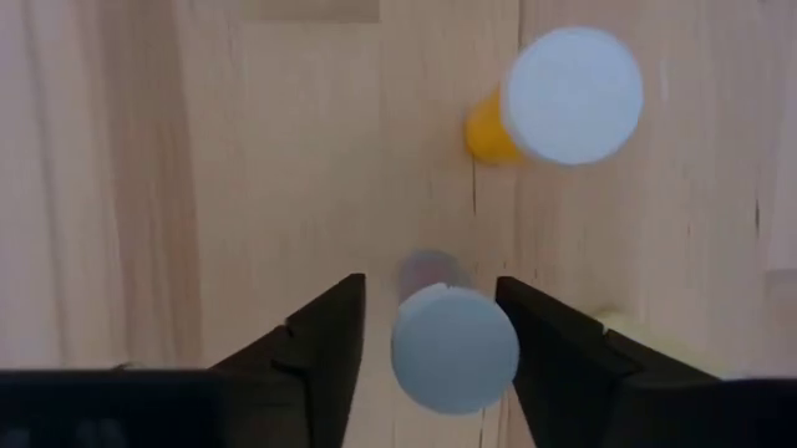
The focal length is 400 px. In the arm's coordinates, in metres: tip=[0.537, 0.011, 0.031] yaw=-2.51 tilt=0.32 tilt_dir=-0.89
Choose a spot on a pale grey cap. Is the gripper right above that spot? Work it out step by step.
Pale grey cap: at (455, 349)
Where the gripper would land: (438, 297)
Error right in the picture ≈ 0.001 m
Error up in the picture ≈ -0.004 m
Picture right, in the arm's axes = (cos(yaw), sin(yaw)) = (cos(-2.51), sin(-2.51)) = (-0.807, -0.590)
Picture up, in the arm's axes = (-sin(yaw), cos(yaw)) = (0.590, -0.807)
Move = error right × picture right + error up × picture up = 0.001 × (-0.807, -0.590) + (-0.004) × (0.590, -0.807) = (-0.003, 0.003) m
New position = tip + move = (0.537, 0.011) + (-0.003, 0.003) = (0.534, 0.014) m
Length of the move = √((-0.003)² + 0.003²) = 0.004 m
Lined up (within 0.02 m)? 0.004 < 0.02, so yes
